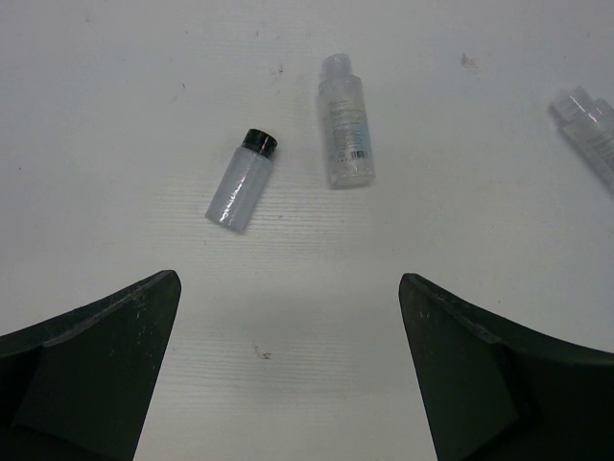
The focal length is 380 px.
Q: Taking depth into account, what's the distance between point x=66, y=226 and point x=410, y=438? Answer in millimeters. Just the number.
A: 374
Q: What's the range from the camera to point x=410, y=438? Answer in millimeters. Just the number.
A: 348
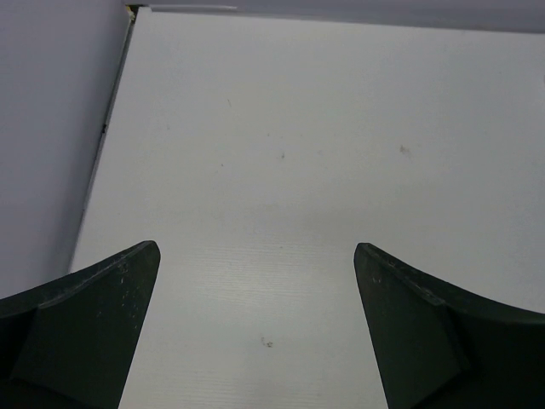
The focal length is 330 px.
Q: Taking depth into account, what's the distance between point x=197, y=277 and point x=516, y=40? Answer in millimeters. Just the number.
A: 672
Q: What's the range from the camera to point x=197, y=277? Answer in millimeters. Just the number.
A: 457
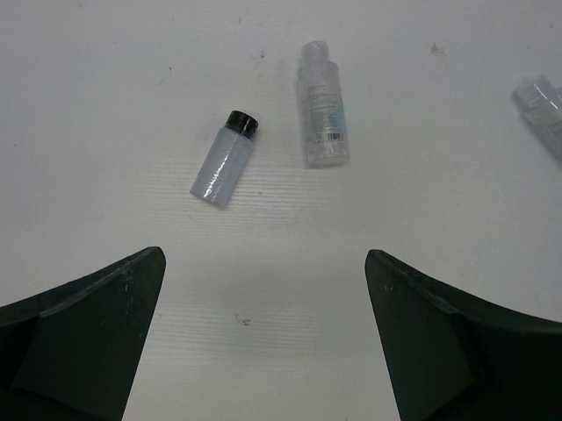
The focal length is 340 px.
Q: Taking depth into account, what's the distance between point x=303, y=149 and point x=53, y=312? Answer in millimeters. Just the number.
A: 301
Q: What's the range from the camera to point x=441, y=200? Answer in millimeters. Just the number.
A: 362
